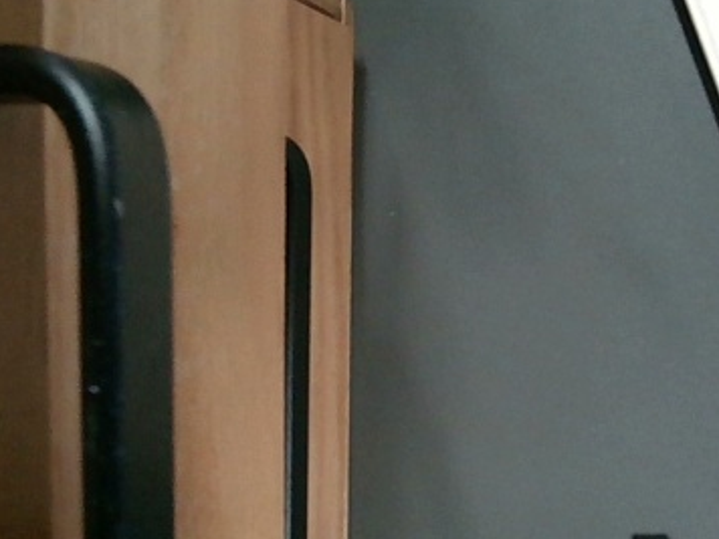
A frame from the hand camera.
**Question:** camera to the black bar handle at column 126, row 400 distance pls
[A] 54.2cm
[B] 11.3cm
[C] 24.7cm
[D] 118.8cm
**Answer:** [B]

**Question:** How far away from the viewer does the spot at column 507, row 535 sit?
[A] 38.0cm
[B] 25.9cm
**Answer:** [A]

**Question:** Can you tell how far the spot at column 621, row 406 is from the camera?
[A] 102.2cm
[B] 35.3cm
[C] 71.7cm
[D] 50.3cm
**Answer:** [B]

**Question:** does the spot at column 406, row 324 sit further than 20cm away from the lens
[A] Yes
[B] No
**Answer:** [A]

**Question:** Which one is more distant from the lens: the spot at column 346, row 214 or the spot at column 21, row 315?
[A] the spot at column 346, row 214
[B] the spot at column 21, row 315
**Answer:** [A]

